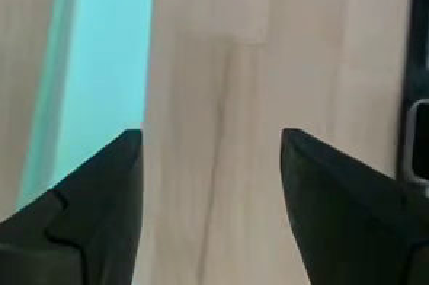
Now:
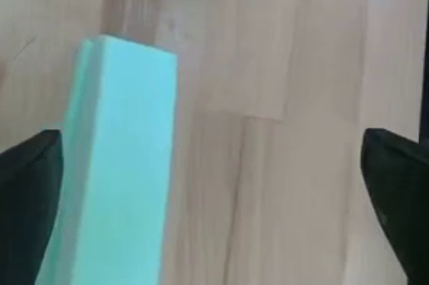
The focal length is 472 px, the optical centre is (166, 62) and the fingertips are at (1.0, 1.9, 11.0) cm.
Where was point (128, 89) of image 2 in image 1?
[104, 2]
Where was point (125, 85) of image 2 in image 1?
out of view
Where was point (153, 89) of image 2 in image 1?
[128, 2]
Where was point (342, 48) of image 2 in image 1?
out of view
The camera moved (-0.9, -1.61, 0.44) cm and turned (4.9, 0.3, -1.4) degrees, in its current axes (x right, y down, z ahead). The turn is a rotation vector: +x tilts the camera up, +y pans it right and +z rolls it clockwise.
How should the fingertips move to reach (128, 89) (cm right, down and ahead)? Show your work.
Match in image 1: (104, 2)
Lens distortion: small
Corrected for the turn = (104, 2) rotated by (-4.9, -0.3, 1.4) degrees = (103, 41)
Parallax in y = 41 - 89 = -48 px
Pixels from centre = 41 - 62 = -21 px
Depth = (focal length * move down - pixels from centre * move ahead) / parallax = (472 * (-1.61) - (-21) * 0.44) / (-48) = (-759.92 - (-9.24)) / (-48) = -750.68 / (-48) = 15.6 cm
Right of the camera = (x - centre x) * depth / focal length = (128 - 166) * 15.6 / 472 = -1.3 cm
Down from the camera = (y - centre y) * depth / focal length = (89 - 62) * 15.6 / 472 = 0.9 cm
Offset = (right, down, depth) - fingertips = (-1.3, 0.9, 15.6) - (1.0, 1.9, 11.0) = (-2.3, -1.0, 4.6) cm
Would closing now pinch that exact spot? no
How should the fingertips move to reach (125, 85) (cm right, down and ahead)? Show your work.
Match in image 1: out of view, so can't triangulate
Depth ~ 15.8 cm
Right of the camera = (x - centre x) * depth / focal length = (125 - 166) * 15.8 / 472 = -1.4 cm
Down from the camera = (y - centre y) * depth / focal length = (85 - 62) * 15.8 / 472 = 0.8 cm
Offset = (right, down, depth) - fingertips = (-1.4, 0.8, 15.8) - (1.0, 1.9, 11.0) = (-2.4, -1.1, 4.8) cm
Would closing now pinch that exact spot? no
